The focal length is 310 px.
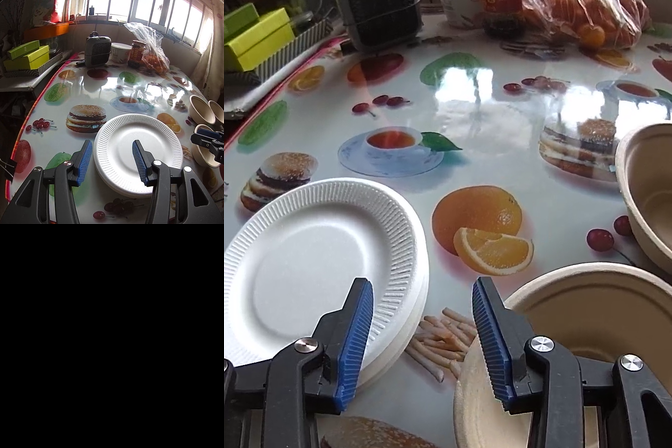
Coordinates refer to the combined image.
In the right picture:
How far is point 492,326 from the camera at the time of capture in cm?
9.1

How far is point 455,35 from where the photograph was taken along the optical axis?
41.2 cm

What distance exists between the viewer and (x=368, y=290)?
0.374ft

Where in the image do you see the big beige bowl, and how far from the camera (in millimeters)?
[611, 347], 151 millimeters

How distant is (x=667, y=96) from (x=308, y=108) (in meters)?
0.455

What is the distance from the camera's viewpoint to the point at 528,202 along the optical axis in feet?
0.734

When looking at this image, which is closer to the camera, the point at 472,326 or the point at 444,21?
the point at 472,326

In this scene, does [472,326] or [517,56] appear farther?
[517,56]

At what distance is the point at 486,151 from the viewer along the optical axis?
0.259m

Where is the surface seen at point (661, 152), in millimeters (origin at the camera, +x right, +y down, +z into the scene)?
(165, -51, 189)

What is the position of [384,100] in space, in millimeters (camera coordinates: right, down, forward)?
(-72, -141, 327)

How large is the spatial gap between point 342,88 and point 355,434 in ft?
1.272

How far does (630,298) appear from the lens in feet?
0.453

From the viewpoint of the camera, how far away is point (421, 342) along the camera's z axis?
0.178 meters

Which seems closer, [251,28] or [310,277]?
[310,277]

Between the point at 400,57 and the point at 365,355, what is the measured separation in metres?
0.394

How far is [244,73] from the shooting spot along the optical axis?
0.445m
